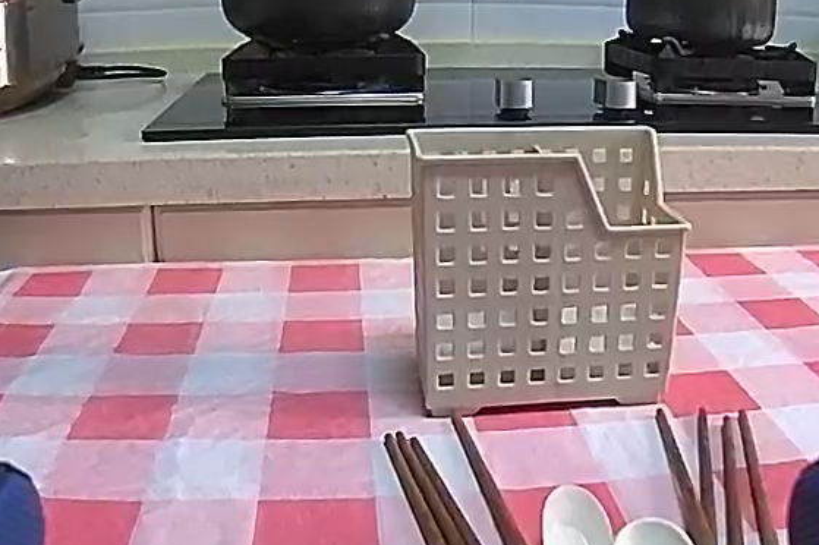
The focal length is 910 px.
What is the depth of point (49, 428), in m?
0.47
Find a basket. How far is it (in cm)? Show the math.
Position in the image: (547, 241)
Edges: (413, 273), (681, 262)
Size in pixels = √((681 - 413)² + (273 - 262)²) = 268 px
True size ≈ 14.6 cm
Distance from the camera = focal length × true size / size in pixels = 910 × 14.6 / 268 = 49.6 cm
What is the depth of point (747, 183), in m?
0.77
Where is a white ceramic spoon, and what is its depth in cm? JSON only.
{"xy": [579, 538], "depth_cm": 36.3}
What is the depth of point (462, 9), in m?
1.30
